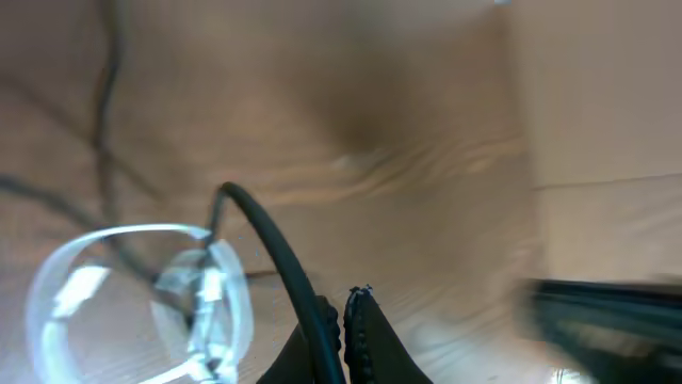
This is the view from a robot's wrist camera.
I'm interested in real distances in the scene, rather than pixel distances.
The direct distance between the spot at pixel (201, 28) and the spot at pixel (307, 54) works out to 11 cm.
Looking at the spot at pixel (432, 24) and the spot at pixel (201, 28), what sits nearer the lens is the spot at pixel (201, 28).
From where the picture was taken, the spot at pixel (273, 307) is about 32 cm away.
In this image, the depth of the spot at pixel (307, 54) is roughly 37 cm.
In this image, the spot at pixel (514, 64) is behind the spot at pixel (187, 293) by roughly 42 cm.
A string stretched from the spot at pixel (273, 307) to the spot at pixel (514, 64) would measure 67 cm.
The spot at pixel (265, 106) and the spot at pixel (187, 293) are 18 cm apart.
